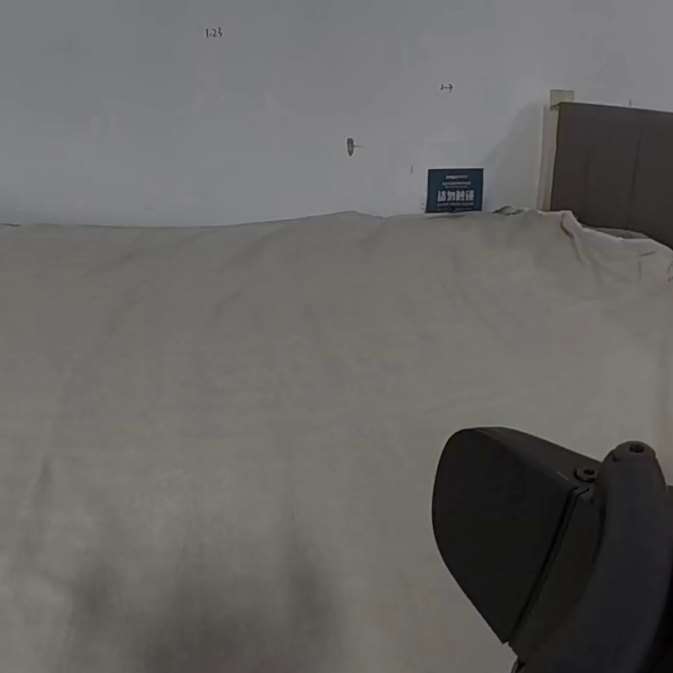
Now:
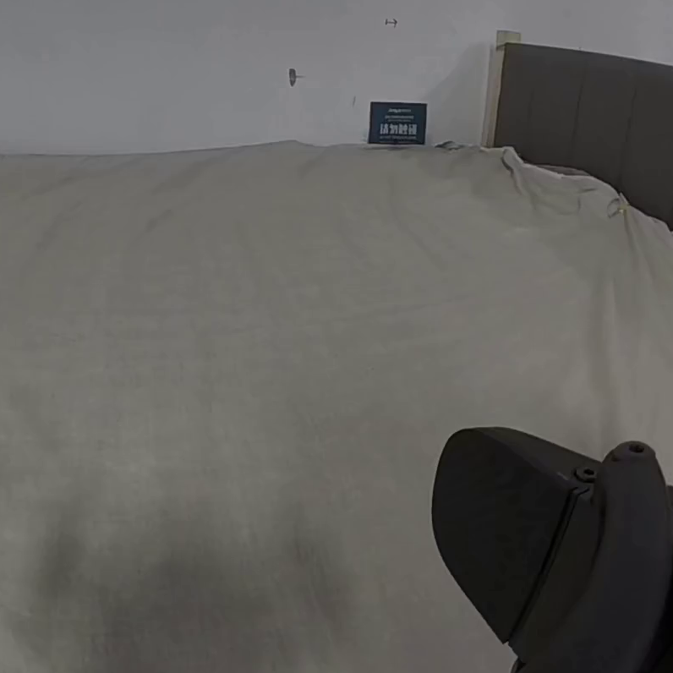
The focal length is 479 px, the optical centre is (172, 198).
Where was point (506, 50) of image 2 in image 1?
[560, 109]
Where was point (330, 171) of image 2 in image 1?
[391, 245]
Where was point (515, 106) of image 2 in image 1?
[571, 169]
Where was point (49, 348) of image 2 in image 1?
[123, 446]
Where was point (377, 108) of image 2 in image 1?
[435, 175]
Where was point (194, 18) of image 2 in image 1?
[252, 89]
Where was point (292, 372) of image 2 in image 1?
[372, 471]
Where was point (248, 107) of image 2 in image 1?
[306, 179]
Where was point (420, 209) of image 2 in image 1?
[485, 285]
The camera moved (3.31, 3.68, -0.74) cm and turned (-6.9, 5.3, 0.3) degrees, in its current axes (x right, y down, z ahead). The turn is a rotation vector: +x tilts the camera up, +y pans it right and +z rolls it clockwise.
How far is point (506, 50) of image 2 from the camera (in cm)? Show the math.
Same point in image 1: (560, 109)
Lens distortion: too large to triangulate
Depth ≈ 102.8 cm
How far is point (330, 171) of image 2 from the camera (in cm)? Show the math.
Same point in image 1: (391, 245)
Lens distortion: too large to triangulate
Depth ≈ 93.9 cm
